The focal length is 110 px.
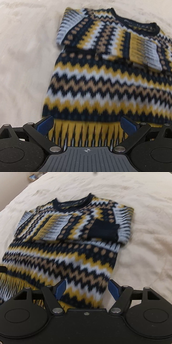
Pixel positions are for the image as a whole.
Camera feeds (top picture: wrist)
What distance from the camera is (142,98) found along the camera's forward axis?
18.4 centimetres

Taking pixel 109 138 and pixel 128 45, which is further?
pixel 128 45

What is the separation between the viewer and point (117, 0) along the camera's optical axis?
1.114ft

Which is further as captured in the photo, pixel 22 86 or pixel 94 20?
pixel 94 20

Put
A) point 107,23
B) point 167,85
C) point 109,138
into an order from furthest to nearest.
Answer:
point 107,23, point 167,85, point 109,138

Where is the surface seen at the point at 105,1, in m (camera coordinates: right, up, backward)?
(0.070, 0.325, -0.324)

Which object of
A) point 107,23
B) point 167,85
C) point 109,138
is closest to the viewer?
point 109,138

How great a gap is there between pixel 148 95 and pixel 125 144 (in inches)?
6.10

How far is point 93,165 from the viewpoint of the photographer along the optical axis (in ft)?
0.153

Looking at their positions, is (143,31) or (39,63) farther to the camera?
(143,31)

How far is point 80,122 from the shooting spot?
165mm

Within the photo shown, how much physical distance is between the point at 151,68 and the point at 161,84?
1.74 inches

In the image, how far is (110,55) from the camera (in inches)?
8.38

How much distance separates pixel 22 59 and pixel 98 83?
0.160m

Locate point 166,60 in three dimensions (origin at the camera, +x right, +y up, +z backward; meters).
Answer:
(0.213, 0.071, -0.233)

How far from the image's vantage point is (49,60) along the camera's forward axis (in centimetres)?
20.4

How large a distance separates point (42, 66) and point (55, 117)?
9.9cm

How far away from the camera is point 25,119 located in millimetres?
159

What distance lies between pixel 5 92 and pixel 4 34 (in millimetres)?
180

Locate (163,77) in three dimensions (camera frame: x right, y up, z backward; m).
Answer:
(0.189, 0.025, -0.221)

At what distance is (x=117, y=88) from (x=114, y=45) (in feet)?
0.345

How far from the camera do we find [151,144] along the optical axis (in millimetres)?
57

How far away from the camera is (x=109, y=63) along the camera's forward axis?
212 millimetres
